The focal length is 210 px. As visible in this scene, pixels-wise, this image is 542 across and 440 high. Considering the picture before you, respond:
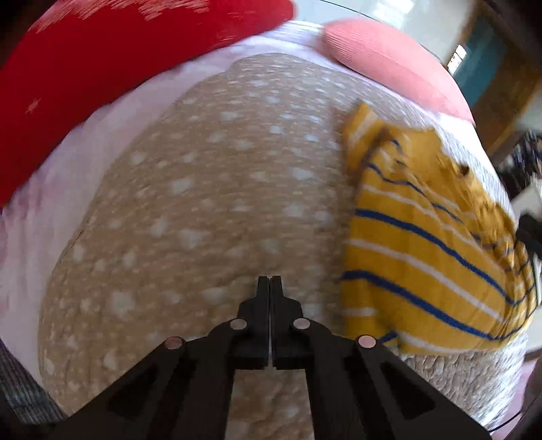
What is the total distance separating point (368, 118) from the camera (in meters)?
0.194

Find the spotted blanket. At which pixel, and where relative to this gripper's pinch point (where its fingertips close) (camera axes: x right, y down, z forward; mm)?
(209, 203), offset (-42, -52, 15)

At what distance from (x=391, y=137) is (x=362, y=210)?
117 millimetres

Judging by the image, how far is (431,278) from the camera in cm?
10.2

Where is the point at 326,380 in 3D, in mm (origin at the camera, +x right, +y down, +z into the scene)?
(17, 46, 49)

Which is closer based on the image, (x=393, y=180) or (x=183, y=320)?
(x=183, y=320)

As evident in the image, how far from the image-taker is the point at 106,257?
0.370 ft

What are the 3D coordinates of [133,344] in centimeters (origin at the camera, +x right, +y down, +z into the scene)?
(-8.2, 7.1, 9.2)

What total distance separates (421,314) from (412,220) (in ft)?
0.209

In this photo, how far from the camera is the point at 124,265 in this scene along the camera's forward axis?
0.113 m

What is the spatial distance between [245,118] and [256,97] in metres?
0.052

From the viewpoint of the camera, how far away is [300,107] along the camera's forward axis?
8.93 inches

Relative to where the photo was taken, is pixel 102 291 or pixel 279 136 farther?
pixel 279 136

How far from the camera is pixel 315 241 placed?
0.149 meters

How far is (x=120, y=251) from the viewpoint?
0.117 m

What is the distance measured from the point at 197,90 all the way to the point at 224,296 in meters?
0.251

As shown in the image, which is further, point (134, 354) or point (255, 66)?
point (255, 66)

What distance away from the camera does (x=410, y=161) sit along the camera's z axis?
176 millimetres
